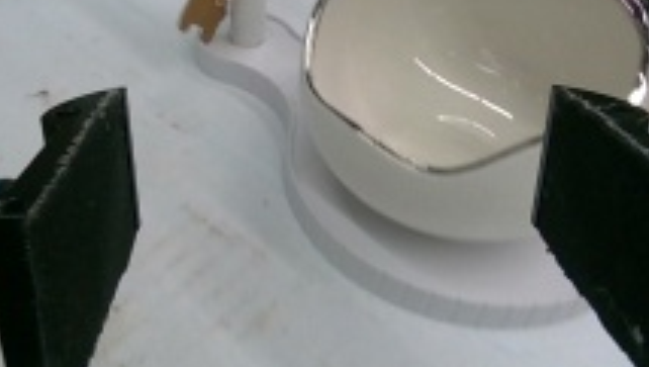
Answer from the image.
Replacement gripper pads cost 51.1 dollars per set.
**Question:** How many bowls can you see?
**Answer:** I can see one bowl.

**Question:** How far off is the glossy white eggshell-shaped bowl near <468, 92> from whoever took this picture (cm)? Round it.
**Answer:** 31cm.

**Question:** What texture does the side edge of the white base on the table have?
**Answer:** It has fine vertical ridges along its edge.

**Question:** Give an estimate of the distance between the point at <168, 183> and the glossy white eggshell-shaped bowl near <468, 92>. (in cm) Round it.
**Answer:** 15cm.

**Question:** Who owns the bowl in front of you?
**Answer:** I can't tell from the photo.

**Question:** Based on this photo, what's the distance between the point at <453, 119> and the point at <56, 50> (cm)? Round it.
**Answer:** 22cm.

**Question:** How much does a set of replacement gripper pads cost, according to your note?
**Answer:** A set of replacement gripper pads costs 51.1 dollars.

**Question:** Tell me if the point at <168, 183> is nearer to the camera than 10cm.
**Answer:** No.

